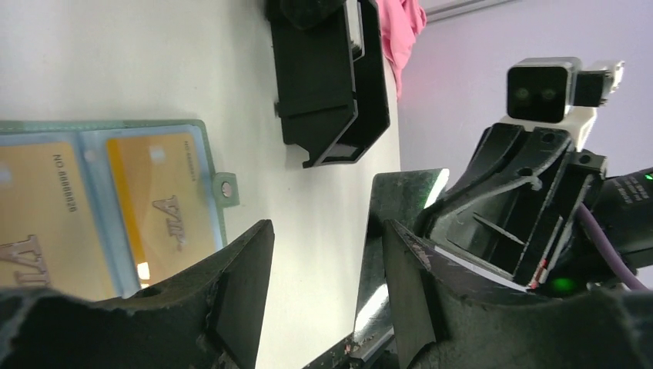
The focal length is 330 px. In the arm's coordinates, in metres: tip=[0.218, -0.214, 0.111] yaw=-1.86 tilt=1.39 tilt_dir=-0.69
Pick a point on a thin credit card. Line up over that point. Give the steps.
Thin credit card: at (51, 247)
Where the gripper would land: (175, 236)
Gap right in the image ≈ -0.060 m
Gap up in the image ≈ -0.009 m
Image right, in the arm's axes = (cos(yaw), sin(yaw)) = (cos(-1.86), sin(-1.86)) = (-0.285, -0.958)
Image up, in the arm's axes = (-sin(yaw), cos(yaw)) = (0.958, -0.285)
Move = gap right × image right + gap up × image up = -0.060 × (-0.285, -0.958) + (-0.009) × (0.958, -0.285) = (0.008, 0.060) m
New position = tip + move = (0.218, -0.214) + (0.008, 0.060) = (0.226, -0.154) m
Length of the move = √(0.008² + 0.060²) = 0.061 m
Lined up before the move (within 0.02 m)? 0.061 ≥ 0.02, so no
